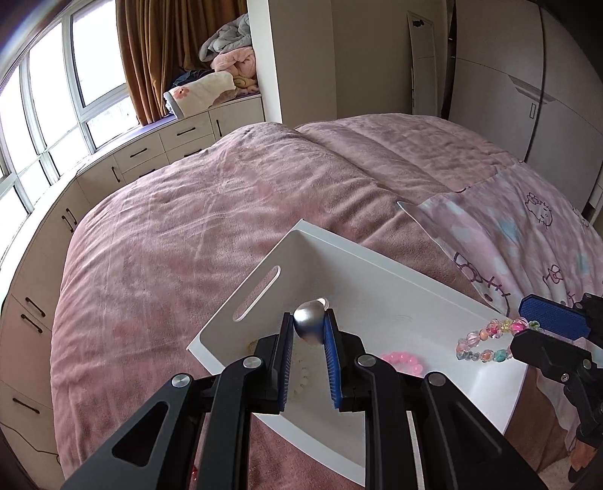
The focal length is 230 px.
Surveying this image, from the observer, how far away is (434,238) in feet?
1.020

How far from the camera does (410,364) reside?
0.237m

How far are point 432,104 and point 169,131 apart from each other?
221.3 cm

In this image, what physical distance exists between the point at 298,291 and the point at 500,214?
51.7 cm

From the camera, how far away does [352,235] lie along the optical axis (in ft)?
1.122

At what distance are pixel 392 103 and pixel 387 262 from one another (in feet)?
6.217

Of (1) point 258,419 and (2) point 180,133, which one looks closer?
(1) point 258,419

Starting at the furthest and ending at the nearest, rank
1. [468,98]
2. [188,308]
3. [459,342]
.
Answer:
1. [468,98]
2. [188,308]
3. [459,342]

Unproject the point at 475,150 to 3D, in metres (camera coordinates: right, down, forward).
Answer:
(0.687, -0.440, 0.660)

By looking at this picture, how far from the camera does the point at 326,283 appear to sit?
0.309m

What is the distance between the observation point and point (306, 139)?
57.2 centimetres

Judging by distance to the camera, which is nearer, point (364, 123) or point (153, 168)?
point (364, 123)

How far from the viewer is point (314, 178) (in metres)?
0.412

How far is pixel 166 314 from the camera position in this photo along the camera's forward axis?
0.997 ft

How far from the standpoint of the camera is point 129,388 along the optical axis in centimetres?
22.4

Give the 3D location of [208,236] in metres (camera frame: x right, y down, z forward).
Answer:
(-0.177, -0.045, 0.401)

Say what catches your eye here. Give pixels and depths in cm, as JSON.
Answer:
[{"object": "white tray", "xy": [377, 279], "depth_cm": 22.8}]

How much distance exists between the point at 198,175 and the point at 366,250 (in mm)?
510
